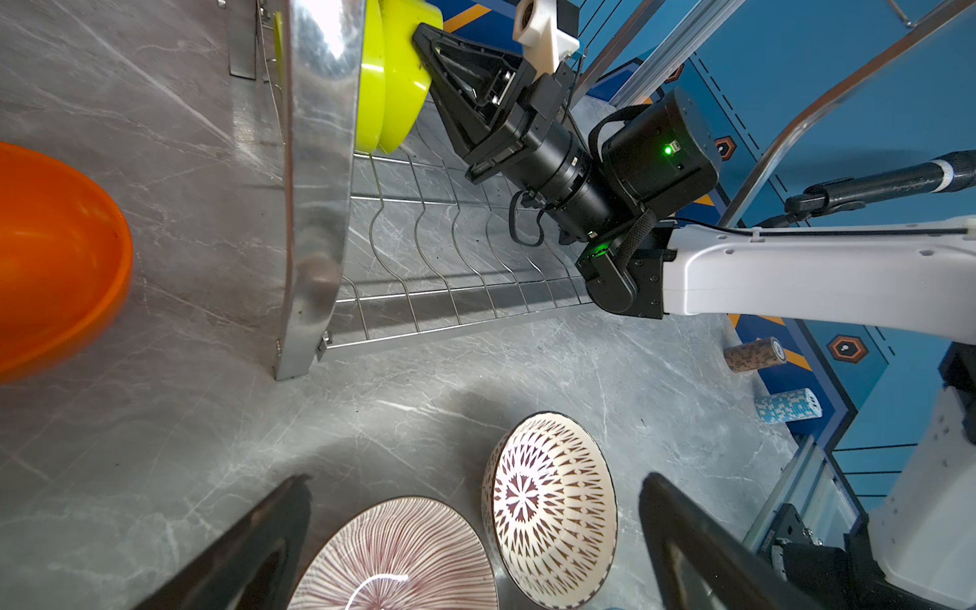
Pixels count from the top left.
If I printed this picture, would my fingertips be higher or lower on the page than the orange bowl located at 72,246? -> lower
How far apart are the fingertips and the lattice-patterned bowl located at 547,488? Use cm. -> around 22.4 centimeters
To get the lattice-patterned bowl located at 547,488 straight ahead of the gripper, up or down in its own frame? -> down
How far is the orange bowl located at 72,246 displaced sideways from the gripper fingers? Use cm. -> 21.3 centimeters left
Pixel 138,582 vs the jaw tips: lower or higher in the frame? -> lower
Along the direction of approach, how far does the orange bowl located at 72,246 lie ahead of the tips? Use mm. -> around 110 millimeters
